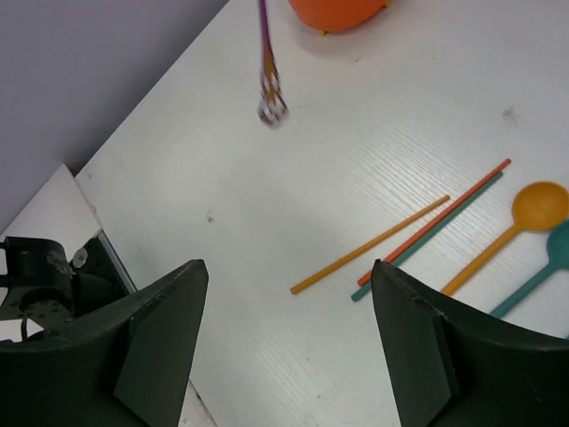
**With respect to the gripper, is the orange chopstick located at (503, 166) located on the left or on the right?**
right

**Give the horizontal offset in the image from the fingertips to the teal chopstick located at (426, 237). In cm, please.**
right 13.4cm

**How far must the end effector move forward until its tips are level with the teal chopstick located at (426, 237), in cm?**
13.8cm

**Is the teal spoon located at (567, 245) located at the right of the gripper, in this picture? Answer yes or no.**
yes

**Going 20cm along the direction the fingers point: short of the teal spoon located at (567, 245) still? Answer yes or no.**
no

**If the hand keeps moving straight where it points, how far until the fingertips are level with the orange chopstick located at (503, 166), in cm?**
18.4cm

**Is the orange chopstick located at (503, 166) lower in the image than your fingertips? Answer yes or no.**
no

